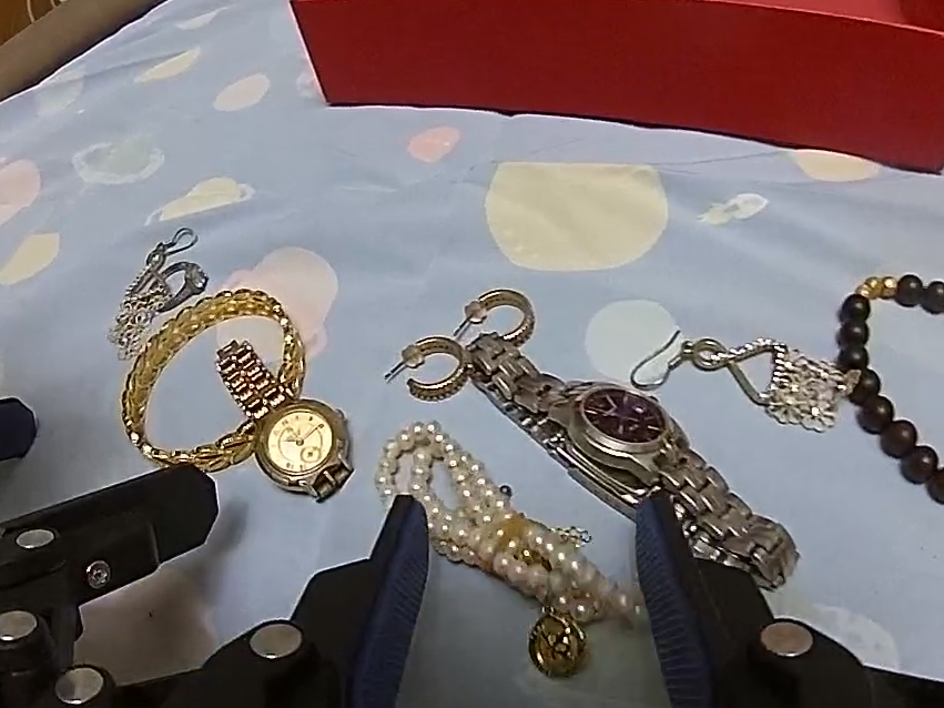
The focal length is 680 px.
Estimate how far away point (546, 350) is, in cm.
16.9
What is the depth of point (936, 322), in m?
0.16
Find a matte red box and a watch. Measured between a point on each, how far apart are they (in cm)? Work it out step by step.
Matte red box: pixel (758, 49), depth ≈ 18.6 cm
Watch: pixel (616, 441), depth ≈ 14.2 cm
Difference in the image plane ≈ 12.0 cm
Depth difference = 18.6 - 14.2 = 4.4 cm
Total distance = √(difference in the image plane² + depth difference²) = √(12.0² + 4.4²) = 12.8 cm
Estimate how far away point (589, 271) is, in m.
0.18
